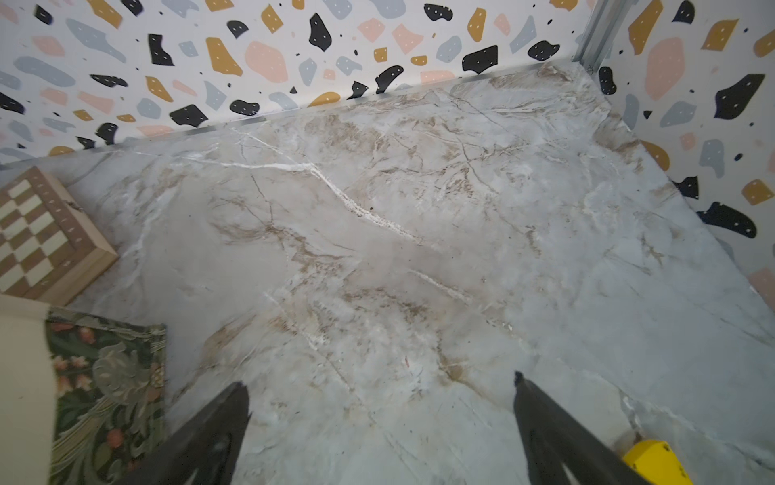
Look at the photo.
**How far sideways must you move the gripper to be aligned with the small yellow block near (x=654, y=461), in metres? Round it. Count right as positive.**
+0.18

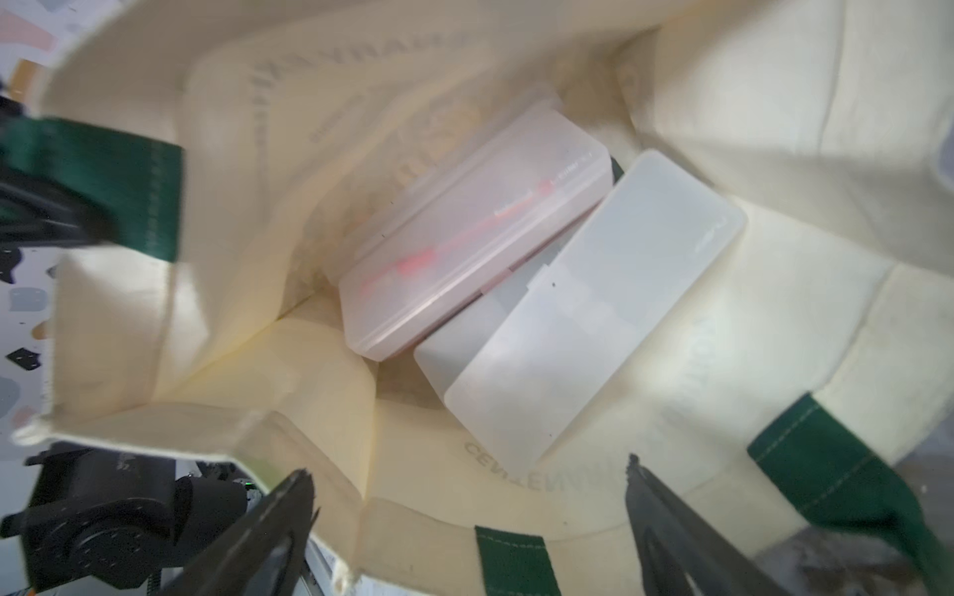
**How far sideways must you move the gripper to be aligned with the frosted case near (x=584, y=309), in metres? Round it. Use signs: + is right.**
+0.07

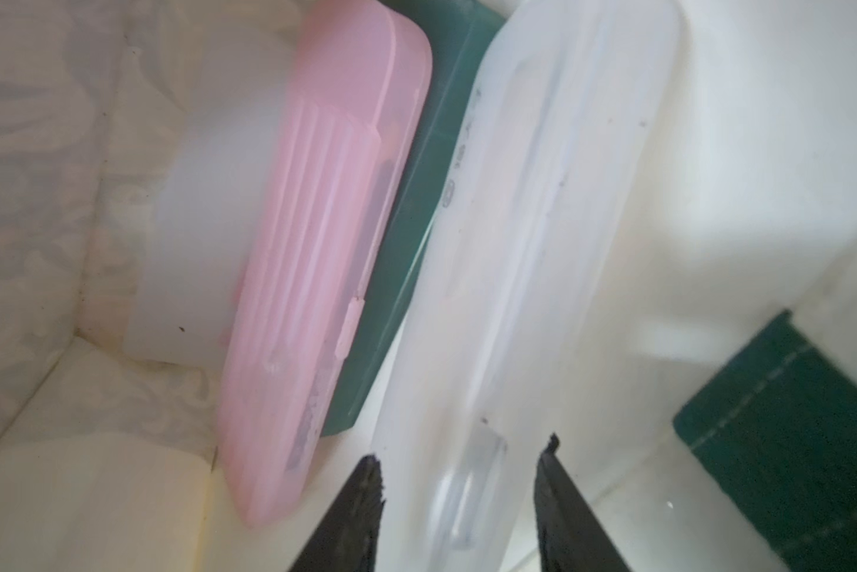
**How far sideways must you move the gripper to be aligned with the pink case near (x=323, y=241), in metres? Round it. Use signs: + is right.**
-0.06

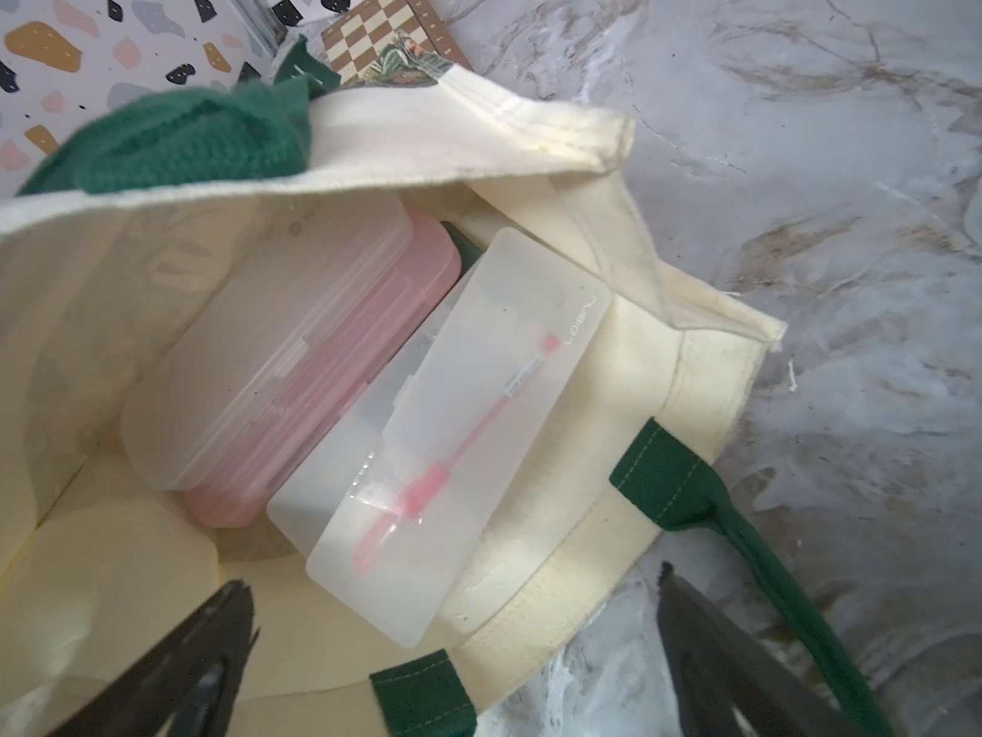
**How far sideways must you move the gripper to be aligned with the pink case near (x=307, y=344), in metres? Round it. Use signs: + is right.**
-0.09

